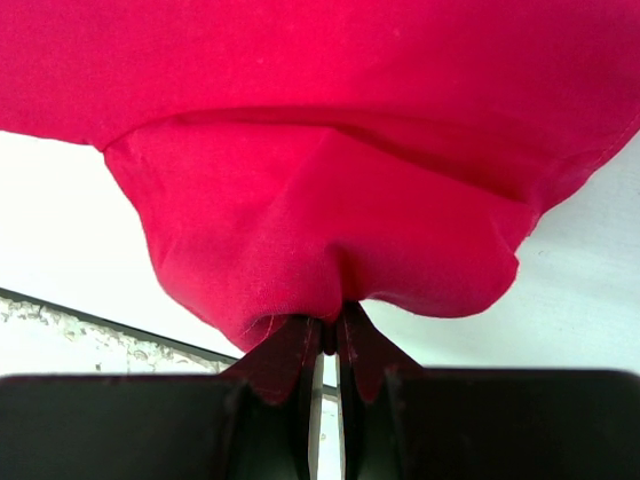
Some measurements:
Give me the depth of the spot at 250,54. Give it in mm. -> 174mm
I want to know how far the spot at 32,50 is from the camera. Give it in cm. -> 18.4cm
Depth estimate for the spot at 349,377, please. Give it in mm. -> 80mm
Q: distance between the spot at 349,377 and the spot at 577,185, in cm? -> 14.9cm
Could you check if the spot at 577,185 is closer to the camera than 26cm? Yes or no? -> Yes
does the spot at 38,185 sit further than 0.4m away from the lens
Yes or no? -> No
